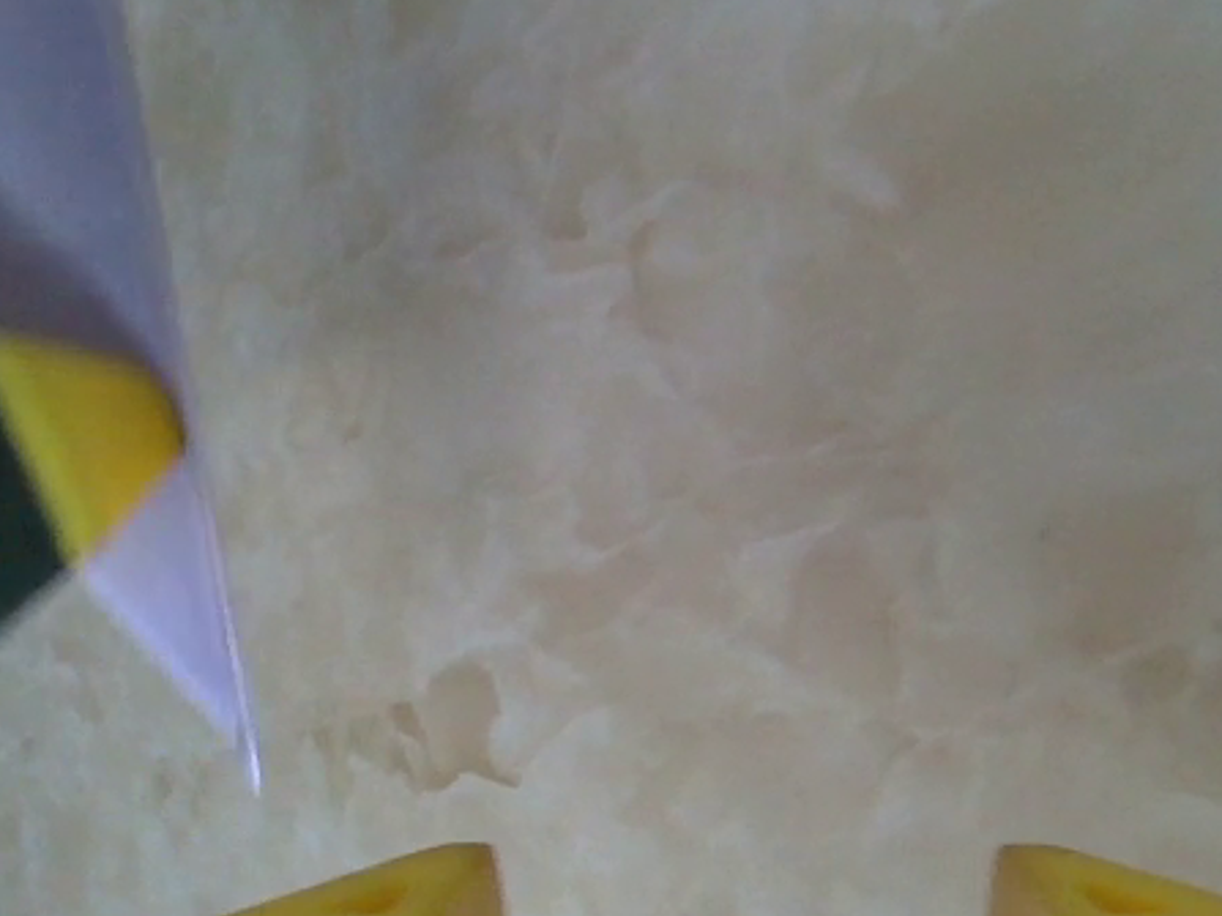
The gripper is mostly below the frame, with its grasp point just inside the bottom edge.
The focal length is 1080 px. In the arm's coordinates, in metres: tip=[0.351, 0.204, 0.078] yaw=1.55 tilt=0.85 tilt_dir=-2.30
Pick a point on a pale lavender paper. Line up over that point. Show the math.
Pale lavender paper: at (9, 173)
Where the gripper would land: (1074, 775)
Offset right in the image ≈ -0.132 m
Offset up in the image ≈ 0.090 m
Image right, in the arm's axes = (cos(yaw), sin(yaw)) = (cos(1.55), sin(1.55)) = (0.021, 1.000)
Image up, in the arm's axes = (-sin(yaw), cos(yaw)) = (-1.000, 0.021)
Move = offset right × image right + offset up × image up = -0.132 × (0.021, 1.000) + 0.090 × (-1.000, 0.021) = (-0.093, -0.130) m
Goal = tip + move = (0.351, 0.204) + (-0.093, -0.130) = (0.258, 0.074) m
Distance to move = √((-0.093)² + (-0.130)²) = 0.160 m
Already lined up (within 0.02 m)? 0.160 ≥ 0.02, so no
